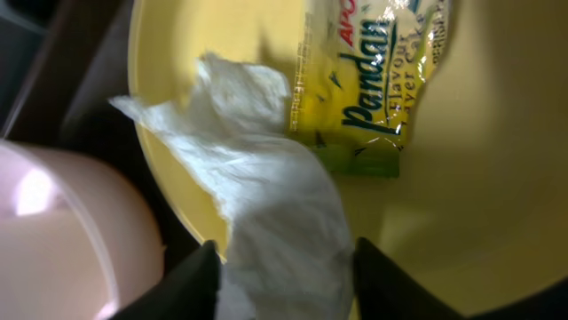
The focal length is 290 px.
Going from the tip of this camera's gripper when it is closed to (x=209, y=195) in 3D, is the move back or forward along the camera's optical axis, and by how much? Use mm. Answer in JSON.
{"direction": "forward", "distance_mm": 34}

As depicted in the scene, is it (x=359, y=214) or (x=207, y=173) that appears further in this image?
(x=359, y=214)

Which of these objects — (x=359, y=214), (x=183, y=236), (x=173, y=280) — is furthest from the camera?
(x=183, y=236)

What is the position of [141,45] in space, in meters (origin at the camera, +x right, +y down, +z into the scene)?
(-0.057, -0.046, 0.117)

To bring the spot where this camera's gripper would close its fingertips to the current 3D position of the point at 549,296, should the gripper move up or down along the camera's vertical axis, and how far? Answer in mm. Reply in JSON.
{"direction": "down", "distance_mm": 19}

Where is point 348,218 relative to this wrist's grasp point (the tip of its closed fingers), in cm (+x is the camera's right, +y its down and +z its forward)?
(2.8, -1.0, 2.7)

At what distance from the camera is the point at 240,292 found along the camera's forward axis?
0.079 meters

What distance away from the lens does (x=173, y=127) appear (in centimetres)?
10.2

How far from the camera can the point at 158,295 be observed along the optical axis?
0.061 metres

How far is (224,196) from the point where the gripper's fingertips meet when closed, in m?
0.029

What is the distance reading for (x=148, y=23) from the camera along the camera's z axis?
117 mm

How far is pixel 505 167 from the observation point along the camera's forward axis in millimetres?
108

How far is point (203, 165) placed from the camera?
0.319 feet

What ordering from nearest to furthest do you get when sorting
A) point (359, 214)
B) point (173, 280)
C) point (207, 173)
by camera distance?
point (173, 280)
point (207, 173)
point (359, 214)

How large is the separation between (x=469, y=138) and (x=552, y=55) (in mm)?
37

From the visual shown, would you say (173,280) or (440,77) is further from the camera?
(440,77)

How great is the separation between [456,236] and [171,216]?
12.6cm

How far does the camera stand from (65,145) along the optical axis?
0.149 metres

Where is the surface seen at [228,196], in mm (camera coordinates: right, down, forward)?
(-17, 12, 94)

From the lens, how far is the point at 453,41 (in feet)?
0.363

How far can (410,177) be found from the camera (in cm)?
11.6

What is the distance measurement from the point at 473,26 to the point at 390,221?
0.269ft

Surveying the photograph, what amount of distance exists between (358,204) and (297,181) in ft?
0.138

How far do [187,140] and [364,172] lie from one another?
69mm

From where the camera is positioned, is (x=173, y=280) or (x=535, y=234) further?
(x=535, y=234)

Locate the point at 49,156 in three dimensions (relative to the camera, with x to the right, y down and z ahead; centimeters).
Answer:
(-9.0, -0.1, 11.1)

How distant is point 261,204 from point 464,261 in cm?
8.2
